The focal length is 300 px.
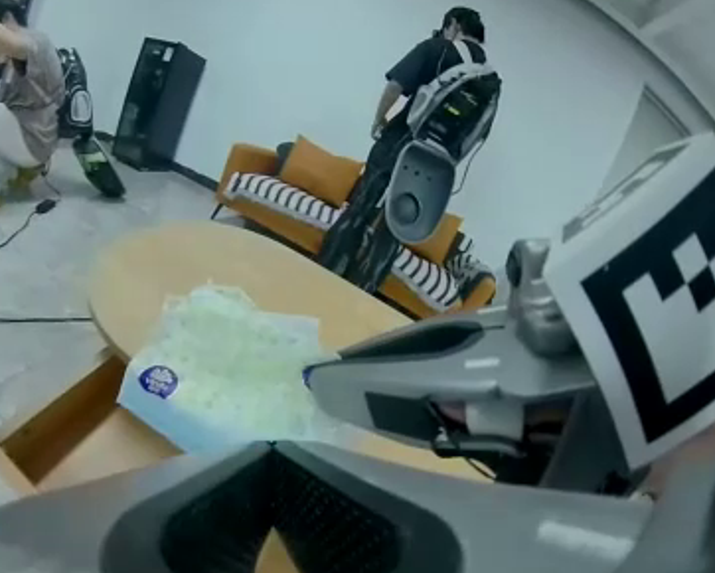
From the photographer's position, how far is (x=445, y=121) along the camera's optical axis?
4.146ft

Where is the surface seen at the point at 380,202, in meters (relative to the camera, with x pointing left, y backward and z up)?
(-0.119, -1.467, 0.405)

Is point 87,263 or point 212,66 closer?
point 87,263

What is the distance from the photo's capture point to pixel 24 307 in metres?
0.506

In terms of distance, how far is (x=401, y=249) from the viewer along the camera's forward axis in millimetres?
1805

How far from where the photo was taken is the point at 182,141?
2.164m

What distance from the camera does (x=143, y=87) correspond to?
164.5cm

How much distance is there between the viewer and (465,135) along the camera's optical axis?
128.6 centimetres

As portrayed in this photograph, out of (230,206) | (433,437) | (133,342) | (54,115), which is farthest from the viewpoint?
(230,206)

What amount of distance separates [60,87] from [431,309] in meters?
2.108

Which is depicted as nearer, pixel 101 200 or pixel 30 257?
pixel 30 257

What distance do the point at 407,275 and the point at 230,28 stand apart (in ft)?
7.681

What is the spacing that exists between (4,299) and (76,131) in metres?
0.970

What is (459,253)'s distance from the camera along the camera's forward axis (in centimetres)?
212.0

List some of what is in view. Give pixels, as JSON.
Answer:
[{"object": "orange sofa", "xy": [285, 182]}, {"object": "pack", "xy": [218, 372]}]

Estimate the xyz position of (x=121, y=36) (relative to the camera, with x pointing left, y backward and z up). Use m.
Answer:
(1.907, -1.658, 2.333)

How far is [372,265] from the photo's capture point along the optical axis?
5.049 feet

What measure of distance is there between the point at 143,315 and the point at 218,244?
0.880 ft
